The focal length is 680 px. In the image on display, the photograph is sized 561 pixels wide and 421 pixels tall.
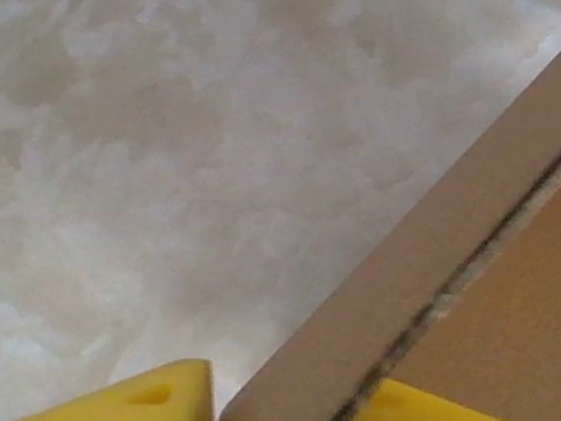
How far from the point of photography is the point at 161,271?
0.309 m

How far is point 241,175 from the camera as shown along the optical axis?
31.5cm

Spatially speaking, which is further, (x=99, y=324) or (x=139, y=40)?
(x=139, y=40)

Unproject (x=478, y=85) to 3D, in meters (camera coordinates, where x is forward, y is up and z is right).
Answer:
(0.316, 0.058, 0.092)

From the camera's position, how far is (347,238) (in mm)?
307

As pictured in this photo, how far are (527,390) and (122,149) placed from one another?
0.205 m

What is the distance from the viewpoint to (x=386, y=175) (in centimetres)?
31.1

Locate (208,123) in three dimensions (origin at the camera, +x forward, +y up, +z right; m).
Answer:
(0.320, 0.041, -0.034)

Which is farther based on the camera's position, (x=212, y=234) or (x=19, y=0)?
(x=19, y=0)

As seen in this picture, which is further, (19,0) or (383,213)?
(19,0)

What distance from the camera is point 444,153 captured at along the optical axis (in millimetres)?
311

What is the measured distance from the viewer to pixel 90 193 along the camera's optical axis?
12.49 inches

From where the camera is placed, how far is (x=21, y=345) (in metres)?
0.307

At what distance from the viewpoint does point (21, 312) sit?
30.9cm

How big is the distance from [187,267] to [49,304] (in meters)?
0.065

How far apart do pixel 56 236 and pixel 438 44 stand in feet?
0.659

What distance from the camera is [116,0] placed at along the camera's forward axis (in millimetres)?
334

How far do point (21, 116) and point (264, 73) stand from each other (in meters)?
0.121

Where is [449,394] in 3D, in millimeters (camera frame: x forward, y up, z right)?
(289, -75, 69)

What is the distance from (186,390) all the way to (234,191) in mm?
233

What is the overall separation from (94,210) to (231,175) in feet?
0.216
